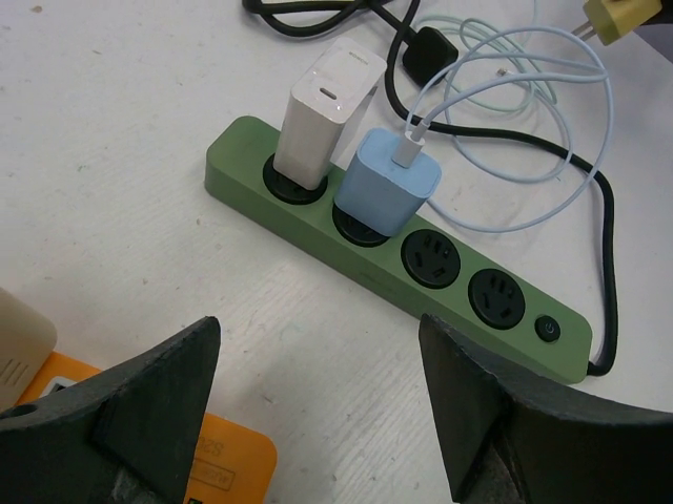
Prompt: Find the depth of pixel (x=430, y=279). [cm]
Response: About 22.4 cm

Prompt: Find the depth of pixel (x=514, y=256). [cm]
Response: About 29.0 cm

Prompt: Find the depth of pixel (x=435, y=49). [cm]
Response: About 31.4 cm

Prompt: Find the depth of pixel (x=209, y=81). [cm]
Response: About 27.6 cm

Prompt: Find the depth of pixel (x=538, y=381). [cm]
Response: About 8.7 cm

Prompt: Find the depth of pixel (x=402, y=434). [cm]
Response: About 21.7 cm

